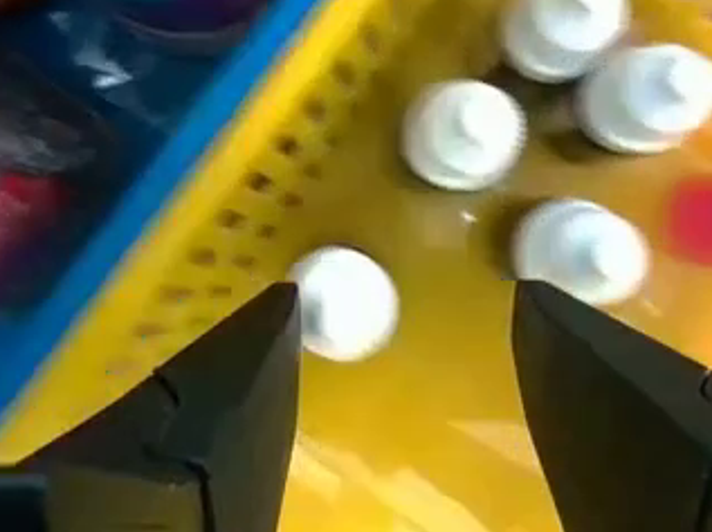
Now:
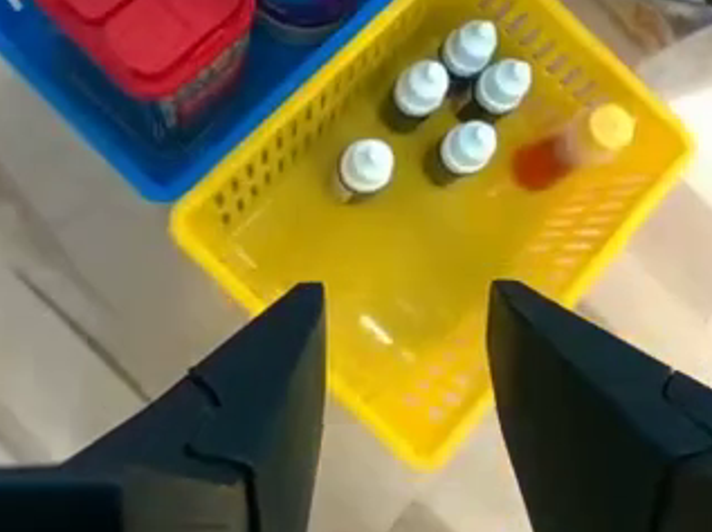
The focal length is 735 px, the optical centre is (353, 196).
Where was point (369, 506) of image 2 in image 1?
out of view
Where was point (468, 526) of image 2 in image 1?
out of view
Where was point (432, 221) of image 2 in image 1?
hidden
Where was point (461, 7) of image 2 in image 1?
out of view
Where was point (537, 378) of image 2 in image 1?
on the gripper
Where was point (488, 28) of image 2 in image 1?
out of view
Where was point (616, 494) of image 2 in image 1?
on the gripper
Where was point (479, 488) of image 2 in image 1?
out of view
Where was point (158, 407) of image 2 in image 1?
on the gripper
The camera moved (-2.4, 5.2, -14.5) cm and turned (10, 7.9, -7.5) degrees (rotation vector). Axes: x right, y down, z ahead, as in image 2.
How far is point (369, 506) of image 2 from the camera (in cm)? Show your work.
In image 1: out of view, so can't triangulate
Depth by eye ≈ 27.0 cm
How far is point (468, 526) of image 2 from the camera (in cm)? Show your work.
In image 1: out of view, so can't triangulate
Depth by eye ≈ 27.5 cm
